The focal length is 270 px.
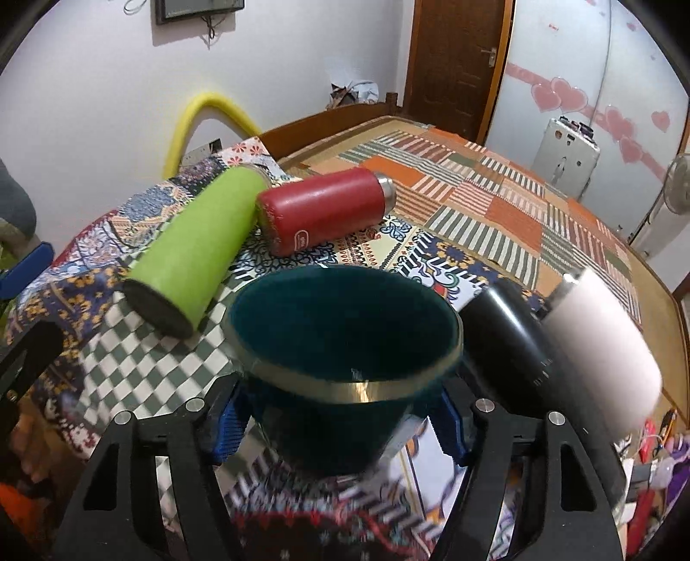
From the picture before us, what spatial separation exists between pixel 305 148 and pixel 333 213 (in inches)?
27.61

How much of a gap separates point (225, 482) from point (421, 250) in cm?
25.3

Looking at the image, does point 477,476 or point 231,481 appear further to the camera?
point 231,481

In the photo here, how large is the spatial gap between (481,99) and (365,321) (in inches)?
103.84

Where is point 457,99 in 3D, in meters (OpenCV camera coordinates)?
(1.118, -1.734, 1.837)

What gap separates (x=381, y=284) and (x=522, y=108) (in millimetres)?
2038

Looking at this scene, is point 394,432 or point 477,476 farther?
point 394,432

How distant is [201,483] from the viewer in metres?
0.044

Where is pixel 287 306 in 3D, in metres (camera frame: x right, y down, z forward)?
(-0.019, 0.008, 0.100)

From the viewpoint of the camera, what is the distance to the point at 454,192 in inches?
26.33

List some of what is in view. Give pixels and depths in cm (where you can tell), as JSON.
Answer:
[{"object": "white bottle", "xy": [604, 341]}, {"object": "red bottle", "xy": [324, 212], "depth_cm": 21.2}, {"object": "black bottle", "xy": [505, 328], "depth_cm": 12.5}, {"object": "dark teal cup", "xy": [341, 345]}, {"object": "green bottle", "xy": [199, 242], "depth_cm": 17.0}]

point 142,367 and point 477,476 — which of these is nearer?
point 477,476

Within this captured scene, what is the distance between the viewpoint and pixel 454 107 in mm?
1911

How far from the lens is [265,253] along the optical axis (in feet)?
0.793

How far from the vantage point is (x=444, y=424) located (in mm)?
77

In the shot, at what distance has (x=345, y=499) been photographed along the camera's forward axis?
4.58 inches

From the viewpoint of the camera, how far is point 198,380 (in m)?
0.159

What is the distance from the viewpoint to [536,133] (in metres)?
1.222
